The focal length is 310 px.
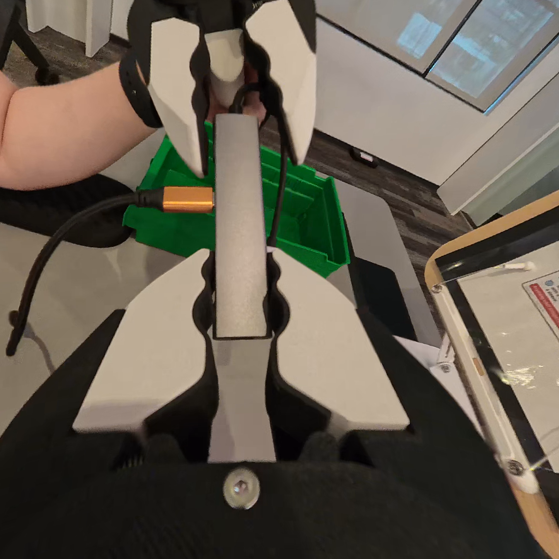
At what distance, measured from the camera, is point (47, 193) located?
1.187 feet

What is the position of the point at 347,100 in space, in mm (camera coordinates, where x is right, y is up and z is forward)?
(564, 1569, 2737)

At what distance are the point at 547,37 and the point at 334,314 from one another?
12.193 feet

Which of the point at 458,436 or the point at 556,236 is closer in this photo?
the point at 458,436

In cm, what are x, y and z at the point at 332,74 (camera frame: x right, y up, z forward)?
(41.1, 169.7, 256.9)

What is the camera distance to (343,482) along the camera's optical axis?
0.175 ft

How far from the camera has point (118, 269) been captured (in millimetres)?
372

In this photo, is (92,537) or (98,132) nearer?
(92,537)

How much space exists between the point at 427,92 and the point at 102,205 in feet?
10.901

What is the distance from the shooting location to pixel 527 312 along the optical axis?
356 millimetres

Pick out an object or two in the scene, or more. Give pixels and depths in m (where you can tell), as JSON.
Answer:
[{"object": "grey USB hub", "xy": [238, 221], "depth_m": 0.124}, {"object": "wooden board", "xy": [477, 260], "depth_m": 0.414}, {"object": "copper plug", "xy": [188, 204], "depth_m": 0.125}, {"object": "green bin", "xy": [300, 241]}]

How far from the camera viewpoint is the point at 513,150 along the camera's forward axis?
288.3 centimetres

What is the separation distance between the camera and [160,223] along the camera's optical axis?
376 millimetres

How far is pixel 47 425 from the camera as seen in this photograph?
0.194 ft

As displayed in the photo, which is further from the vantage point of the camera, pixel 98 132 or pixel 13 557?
pixel 98 132

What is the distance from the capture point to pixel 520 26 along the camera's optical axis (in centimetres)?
251.9

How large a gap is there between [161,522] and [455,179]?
152.59 inches

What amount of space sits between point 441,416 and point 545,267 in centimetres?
38.6
